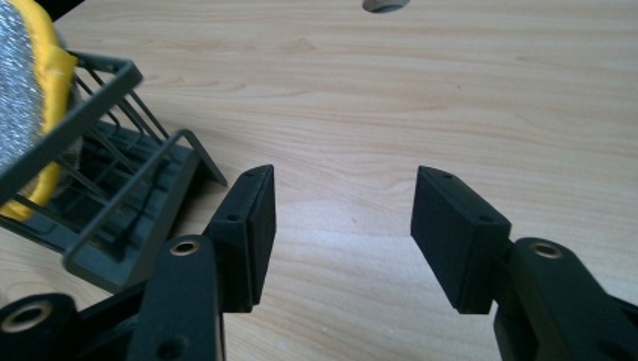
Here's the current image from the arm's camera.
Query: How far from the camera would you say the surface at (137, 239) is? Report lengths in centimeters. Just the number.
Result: 19
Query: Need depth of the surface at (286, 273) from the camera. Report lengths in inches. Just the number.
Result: 7
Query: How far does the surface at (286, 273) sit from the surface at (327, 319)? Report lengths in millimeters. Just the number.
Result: 35
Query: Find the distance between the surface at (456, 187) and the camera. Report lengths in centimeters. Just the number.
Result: 9
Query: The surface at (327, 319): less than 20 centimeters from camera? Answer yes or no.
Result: yes
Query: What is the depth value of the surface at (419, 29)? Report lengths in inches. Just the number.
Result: 12
